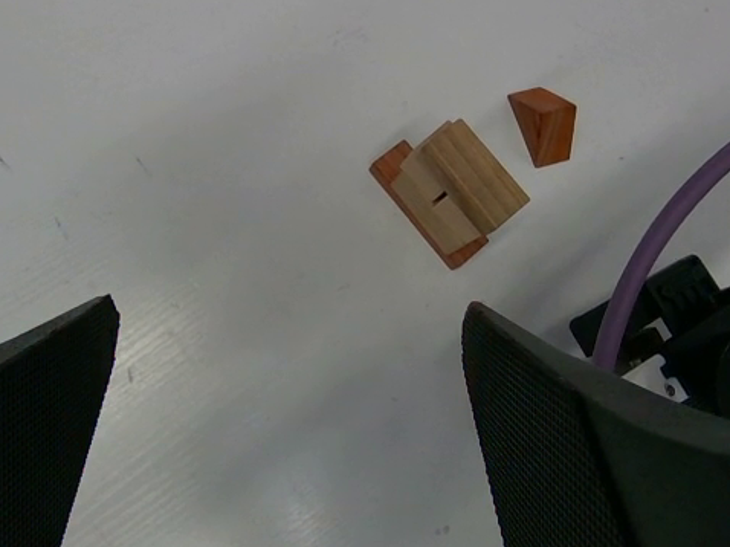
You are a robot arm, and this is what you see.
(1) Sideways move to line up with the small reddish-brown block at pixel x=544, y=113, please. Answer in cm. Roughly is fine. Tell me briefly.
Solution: 16 cm to the right, approximately.
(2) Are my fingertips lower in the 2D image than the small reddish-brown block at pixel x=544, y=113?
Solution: Yes.
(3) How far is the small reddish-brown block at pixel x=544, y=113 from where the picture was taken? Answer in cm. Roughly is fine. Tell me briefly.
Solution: Roughly 41 cm from the viewpoint.
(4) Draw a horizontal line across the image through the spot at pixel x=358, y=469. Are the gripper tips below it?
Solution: No.
